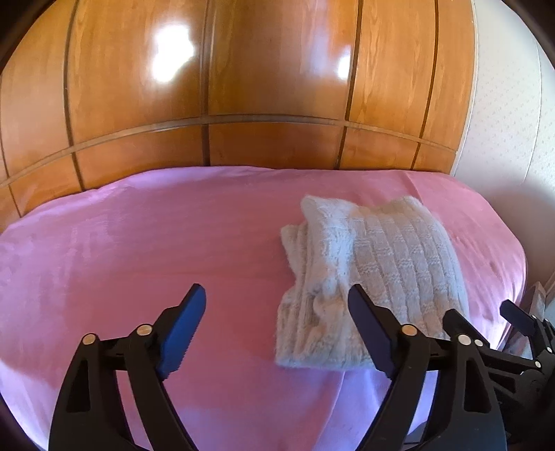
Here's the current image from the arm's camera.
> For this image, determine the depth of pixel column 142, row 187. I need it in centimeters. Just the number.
39.2
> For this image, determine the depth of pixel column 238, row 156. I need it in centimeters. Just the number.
50.6
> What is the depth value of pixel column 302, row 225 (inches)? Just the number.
11.4
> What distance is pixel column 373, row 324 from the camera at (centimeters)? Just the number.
7.8
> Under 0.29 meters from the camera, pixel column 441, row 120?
no
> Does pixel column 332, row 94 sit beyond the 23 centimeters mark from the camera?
yes
